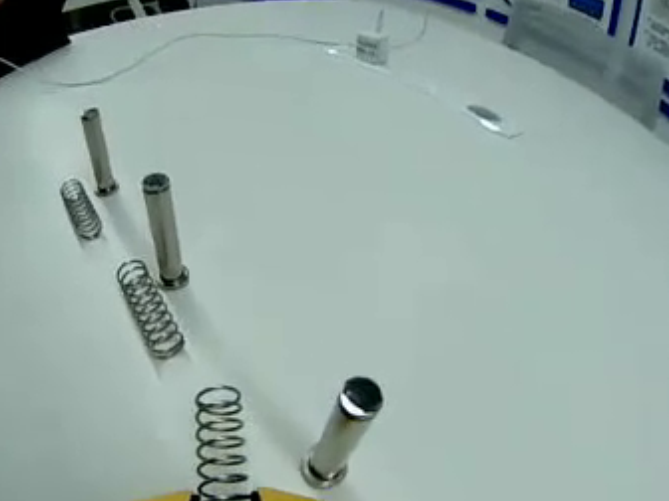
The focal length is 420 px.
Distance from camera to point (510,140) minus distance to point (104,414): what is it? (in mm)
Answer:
about 264 millimetres
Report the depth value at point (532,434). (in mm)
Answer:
about 161 millimetres
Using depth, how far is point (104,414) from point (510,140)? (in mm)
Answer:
about 420 millimetres
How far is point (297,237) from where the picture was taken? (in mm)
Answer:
about 230 millimetres
